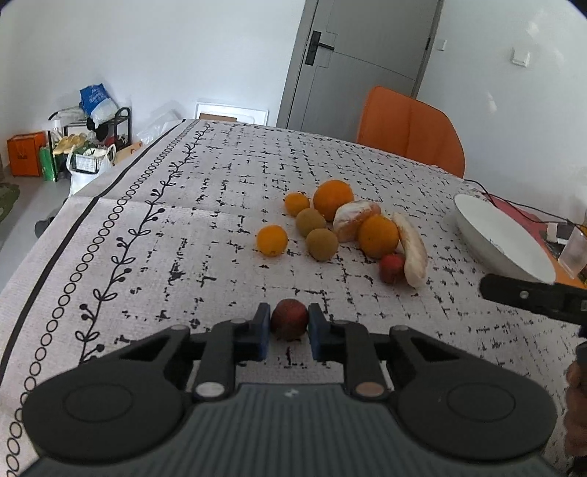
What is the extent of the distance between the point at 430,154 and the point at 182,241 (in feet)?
3.042

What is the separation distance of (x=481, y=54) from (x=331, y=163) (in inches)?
53.96

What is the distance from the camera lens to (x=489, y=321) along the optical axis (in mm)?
207

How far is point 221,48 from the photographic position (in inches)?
50.94

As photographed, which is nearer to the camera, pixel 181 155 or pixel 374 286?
pixel 374 286

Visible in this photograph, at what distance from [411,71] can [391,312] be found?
1894 mm

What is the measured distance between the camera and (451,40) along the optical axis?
109.6 cm

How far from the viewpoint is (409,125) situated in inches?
32.19

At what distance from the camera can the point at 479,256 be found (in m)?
0.289

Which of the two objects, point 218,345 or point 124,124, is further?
point 124,124

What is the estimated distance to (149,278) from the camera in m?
0.168

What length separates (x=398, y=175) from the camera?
45.4cm

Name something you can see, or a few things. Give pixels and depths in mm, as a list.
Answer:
- small dark-red round fruit (289, 318): 138 mm
- grey patterned tablecloth (154, 234): 205 mm

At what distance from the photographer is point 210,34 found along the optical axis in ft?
4.013

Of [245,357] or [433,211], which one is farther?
[433,211]

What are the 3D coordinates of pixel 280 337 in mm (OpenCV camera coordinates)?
(-6, 50, 143)

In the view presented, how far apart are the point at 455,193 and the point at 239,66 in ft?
4.861

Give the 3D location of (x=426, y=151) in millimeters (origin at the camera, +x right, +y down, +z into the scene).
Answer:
(481, -335, 848)
